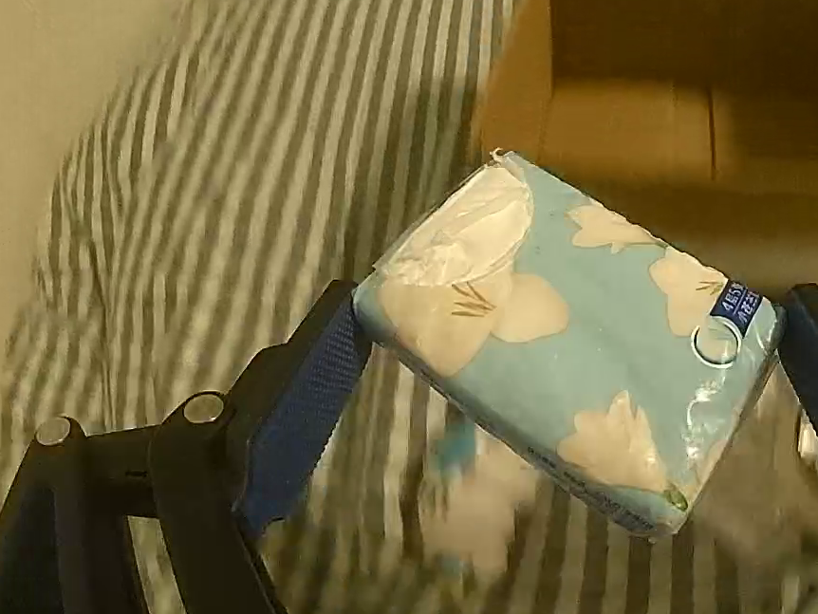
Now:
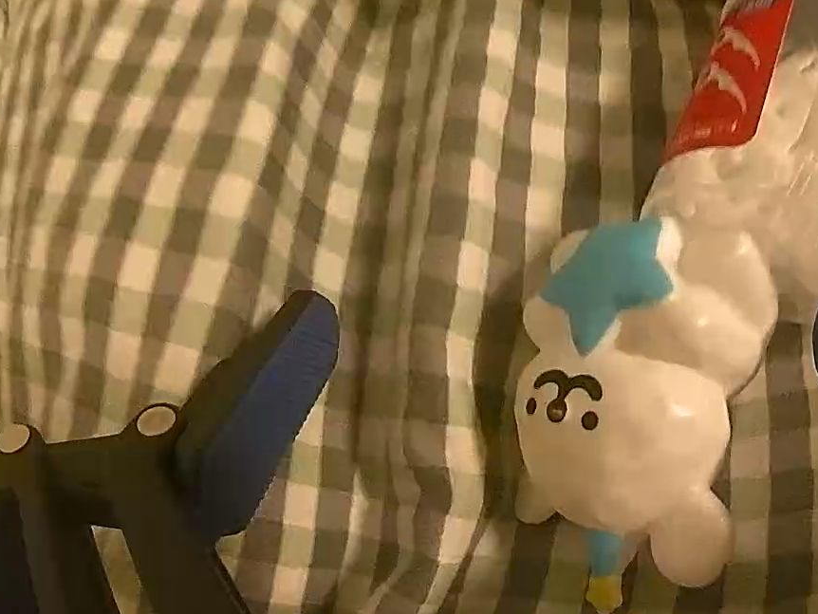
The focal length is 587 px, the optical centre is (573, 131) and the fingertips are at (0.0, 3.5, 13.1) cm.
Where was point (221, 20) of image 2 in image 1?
[260, 314]
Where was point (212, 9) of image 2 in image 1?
[253, 306]
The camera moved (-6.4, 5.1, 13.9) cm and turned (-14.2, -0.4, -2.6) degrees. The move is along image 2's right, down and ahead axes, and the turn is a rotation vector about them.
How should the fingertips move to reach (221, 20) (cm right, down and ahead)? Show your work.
In image 1: (260, 314)
Lens distortion: too large to triangulate
Depth by eye ≈ 14.2 cm
Right of the camera ≈ -9.9 cm
Down from the camera ≈ -3.2 cm
From the fingertips = (right, down, depth) - fingertips = (-9.9, -3.2, 14.2) - (0.0, 3.5, 13.1) = (-9.9, -6.7, 1.1) cm
Between the fingers? no
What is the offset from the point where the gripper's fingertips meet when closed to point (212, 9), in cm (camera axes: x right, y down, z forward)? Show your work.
In image 1: (253, 306)
Lens distortion: too large to triangulate
Depth by eye ≈ 14.3 cm
Right of the camera ≈ -10.4 cm
Down from the camera ≈ -3.5 cm
From the fingertips = (right, down, depth) - fingertips = (-10.4, -3.5, 14.3) - (0.0, 3.5, 13.1) = (-10.4, -7.0, 1.2) cm
Between the fingers? no
